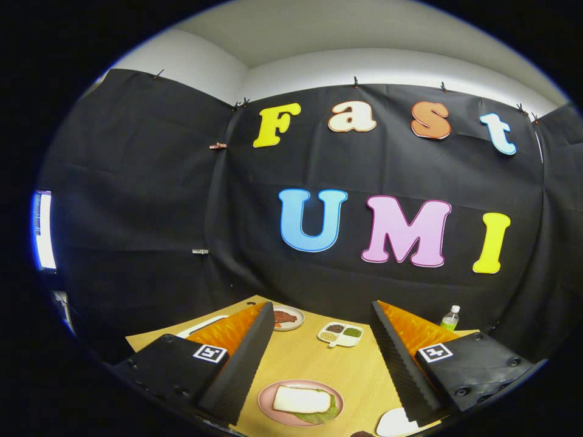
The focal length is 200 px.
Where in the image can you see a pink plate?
(272, 413)

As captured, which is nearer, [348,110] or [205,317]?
[205,317]

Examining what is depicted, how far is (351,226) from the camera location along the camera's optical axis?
791 mm

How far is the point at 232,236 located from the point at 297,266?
47.2cm

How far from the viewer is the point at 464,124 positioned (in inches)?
21.73

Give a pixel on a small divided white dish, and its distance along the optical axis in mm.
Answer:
[340, 334], 593 mm

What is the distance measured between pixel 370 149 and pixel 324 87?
634mm

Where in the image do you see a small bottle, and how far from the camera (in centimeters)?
[450, 318], 40.2 centimeters

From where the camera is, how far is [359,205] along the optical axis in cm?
78.4

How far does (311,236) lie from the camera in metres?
0.876

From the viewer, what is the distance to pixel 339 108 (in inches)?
34.98

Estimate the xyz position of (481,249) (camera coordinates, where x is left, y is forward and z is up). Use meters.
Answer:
(-0.735, 0.506, -0.136)

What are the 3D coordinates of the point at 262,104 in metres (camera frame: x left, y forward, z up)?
(0.246, 1.172, 0.908)

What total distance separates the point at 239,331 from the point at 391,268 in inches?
29.38

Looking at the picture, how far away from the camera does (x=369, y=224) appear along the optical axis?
75.5 cm

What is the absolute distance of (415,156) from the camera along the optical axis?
0.680 metres

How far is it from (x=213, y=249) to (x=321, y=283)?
2.309 ft

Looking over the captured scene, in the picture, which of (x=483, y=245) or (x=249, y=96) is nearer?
(x=483, y=245)

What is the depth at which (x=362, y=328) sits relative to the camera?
2.107 feet

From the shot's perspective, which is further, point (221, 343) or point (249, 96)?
point (249, 96)
